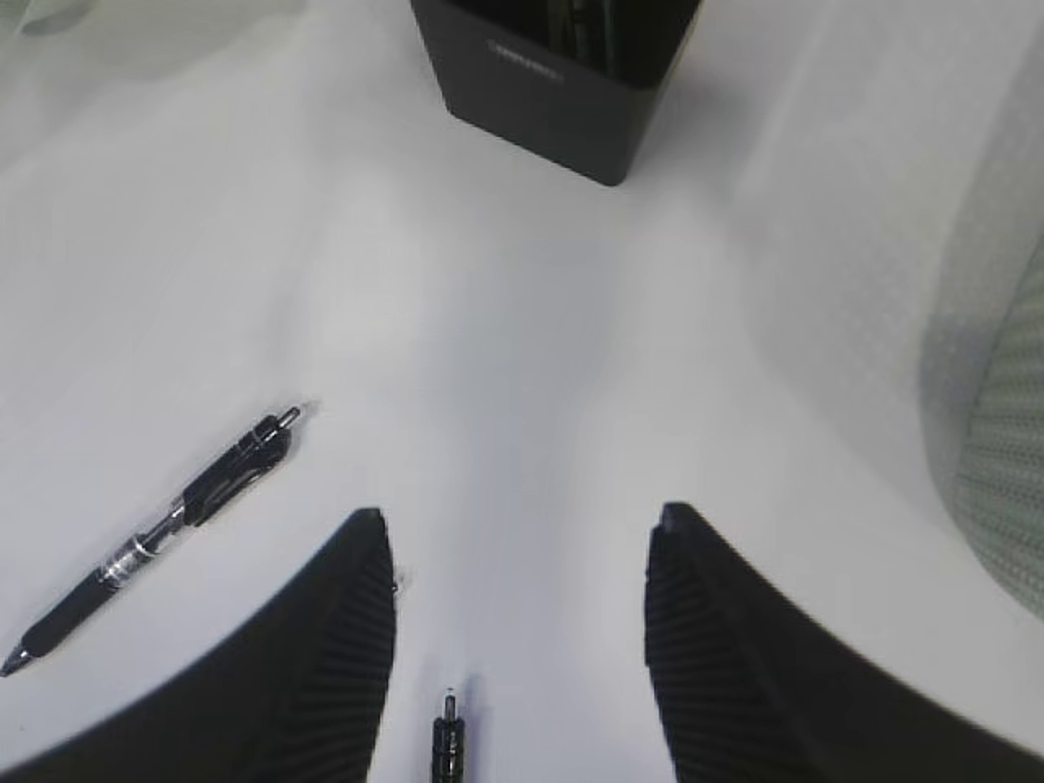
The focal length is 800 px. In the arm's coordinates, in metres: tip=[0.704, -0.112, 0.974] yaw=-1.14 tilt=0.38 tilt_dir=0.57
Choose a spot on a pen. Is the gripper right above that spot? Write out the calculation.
Pen: pixel (263, 447)
Where the gripper would land: (534, 404)
Offset right in the picture ≈ -0.100 m
Offset up in the picture ≈ -0.016 m
Picture right, in the arm's axes = (cos(yaw), sin(yaw)) = (cos(-1.14), sin(-1.14)) = (0.418, -0.909)
Picture up, in the arm's axes = (-sin(yaw), cos(yaw)) = (0.909, 0.418)
Move = offset right · picture right + offset up · picture up = -0.100 · (0.418, -0.909) + (-0.016) · (0.909, 0.418) = (-0.056, 0.084) m
New position = tip + move = (0.704, -0.112) + (-0.056, 0.084) = (0.648, -0.028) m
Distance to move = √((-0.056)² + 0.084²) = 0.101 m
Lined up (within 0.02 m)? 0.101 ≥ 0.02, so no
